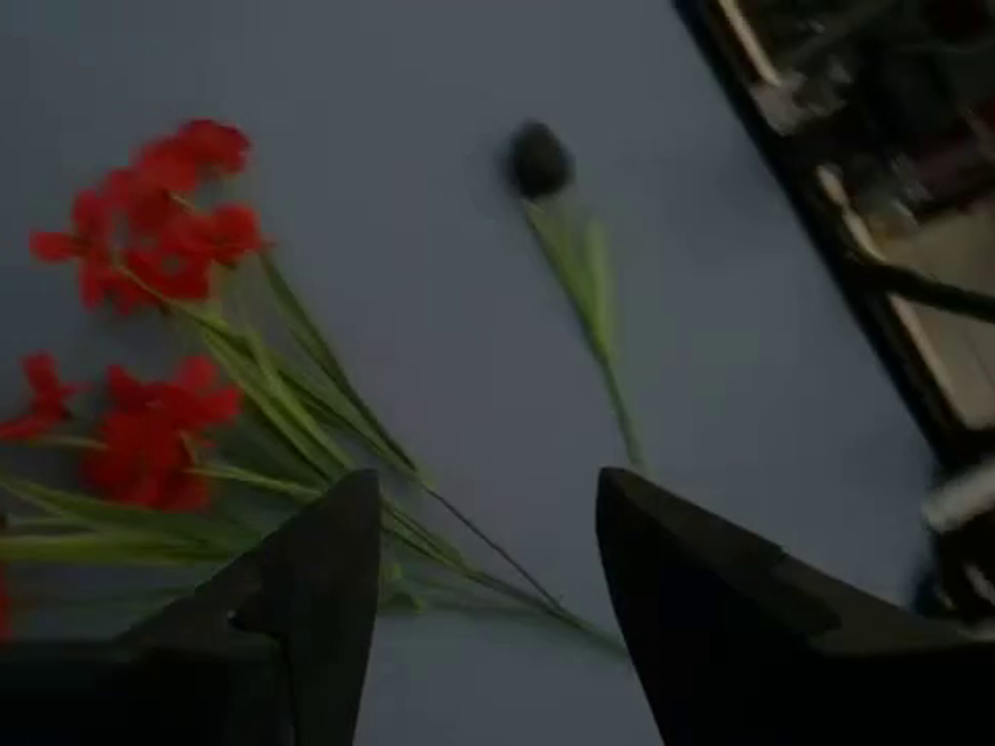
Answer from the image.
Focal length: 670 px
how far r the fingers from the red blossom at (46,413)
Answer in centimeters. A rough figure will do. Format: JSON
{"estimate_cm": 18}
